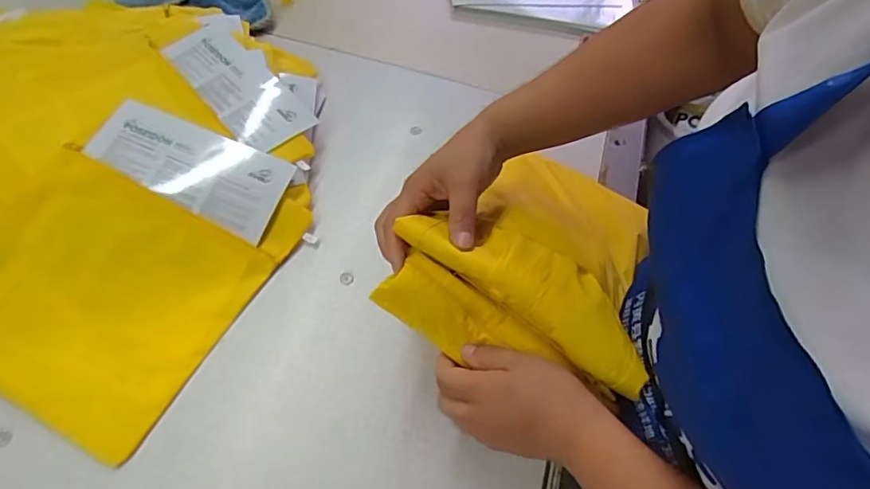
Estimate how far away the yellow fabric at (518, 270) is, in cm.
48.7
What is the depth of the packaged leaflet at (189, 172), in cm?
56.7
